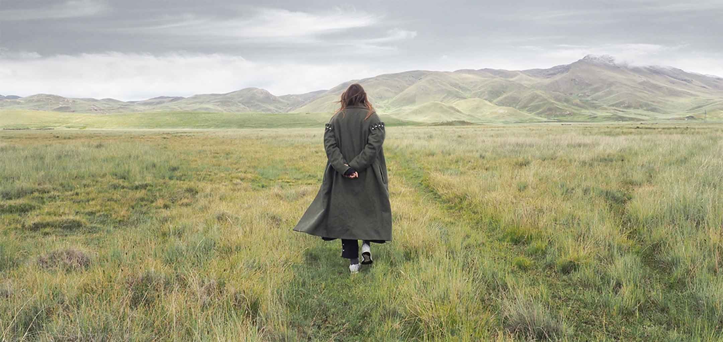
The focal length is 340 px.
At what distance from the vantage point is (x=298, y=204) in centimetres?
835

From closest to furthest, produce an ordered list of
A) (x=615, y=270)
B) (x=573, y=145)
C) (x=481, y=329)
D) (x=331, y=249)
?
(x=481, y=329) < (x=615, y=270) < (x=331, y=249) < (x=573, y=145)

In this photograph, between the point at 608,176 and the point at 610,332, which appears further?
the point at 608,176

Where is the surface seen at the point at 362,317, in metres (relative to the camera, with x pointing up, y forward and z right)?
(-1.48, 3.42, 0.01)

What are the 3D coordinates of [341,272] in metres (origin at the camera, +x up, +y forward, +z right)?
(-1.39, 4.64, -0.28)

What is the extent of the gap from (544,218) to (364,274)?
3.35 meters

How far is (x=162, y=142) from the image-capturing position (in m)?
28.3

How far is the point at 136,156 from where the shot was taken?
16359 millimetres

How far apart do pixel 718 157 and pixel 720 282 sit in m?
10.7

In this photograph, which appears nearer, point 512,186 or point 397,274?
point 397,274

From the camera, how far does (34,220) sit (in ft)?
23.1

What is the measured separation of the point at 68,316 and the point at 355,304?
2686 millimetres

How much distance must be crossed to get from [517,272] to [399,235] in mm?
1928

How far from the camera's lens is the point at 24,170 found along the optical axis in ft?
38.2

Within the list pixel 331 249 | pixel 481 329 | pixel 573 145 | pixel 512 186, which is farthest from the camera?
pixel 573 145

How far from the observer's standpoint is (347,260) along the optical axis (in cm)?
507

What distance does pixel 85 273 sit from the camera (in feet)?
13.0

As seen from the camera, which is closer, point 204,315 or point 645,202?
point 204,315

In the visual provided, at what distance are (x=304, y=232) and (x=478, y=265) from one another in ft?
9.03

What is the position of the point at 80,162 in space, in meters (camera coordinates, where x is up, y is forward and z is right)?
(0.33, 13.73, -11.36)

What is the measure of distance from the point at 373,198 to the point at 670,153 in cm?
1463

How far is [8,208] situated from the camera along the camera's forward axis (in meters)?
7.90

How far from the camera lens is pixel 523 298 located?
3.31m
